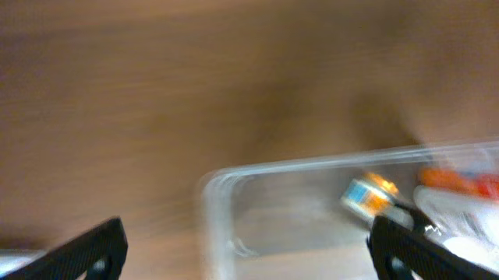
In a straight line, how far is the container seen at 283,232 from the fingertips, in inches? 9.3 in
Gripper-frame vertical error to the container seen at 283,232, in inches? 6.6 in down
